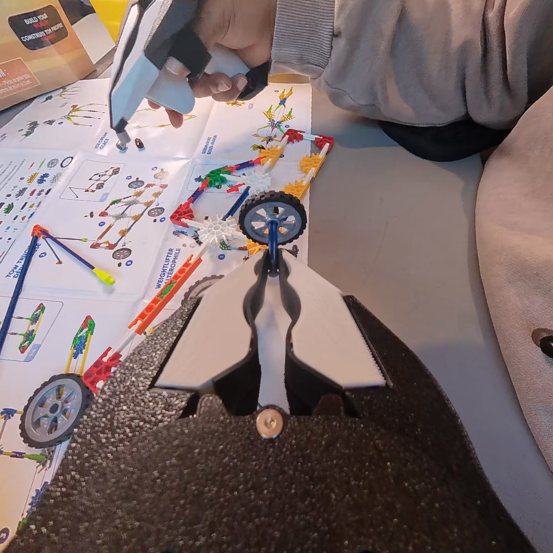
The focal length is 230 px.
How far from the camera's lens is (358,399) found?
0.061m

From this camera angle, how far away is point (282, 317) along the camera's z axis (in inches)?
7.68

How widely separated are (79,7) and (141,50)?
240.5cm

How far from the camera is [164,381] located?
0.064 meters

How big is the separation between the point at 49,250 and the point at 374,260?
0.317 meters

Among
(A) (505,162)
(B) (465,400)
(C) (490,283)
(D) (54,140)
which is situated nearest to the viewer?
(B) (465,400)

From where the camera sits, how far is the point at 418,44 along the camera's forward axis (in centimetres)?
22.8

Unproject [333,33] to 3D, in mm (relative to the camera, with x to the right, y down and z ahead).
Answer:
(57, -242, 231)

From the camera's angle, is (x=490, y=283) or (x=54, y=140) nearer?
(x=490, y=283)

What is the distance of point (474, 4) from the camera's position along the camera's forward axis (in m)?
0.212

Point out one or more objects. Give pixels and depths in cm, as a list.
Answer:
- dark-blue plastic axle rod (273, 239): 14.5 cm

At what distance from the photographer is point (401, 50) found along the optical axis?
23.5 cm

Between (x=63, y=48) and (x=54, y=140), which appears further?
(x=63, y=48)

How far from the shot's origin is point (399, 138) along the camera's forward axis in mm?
289

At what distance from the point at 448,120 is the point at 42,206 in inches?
18.55

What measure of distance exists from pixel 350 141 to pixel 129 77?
0.241 metres

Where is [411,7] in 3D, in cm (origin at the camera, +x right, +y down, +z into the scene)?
(12.4, -24.8, 21.4)

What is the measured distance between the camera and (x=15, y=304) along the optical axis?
8.02 inches
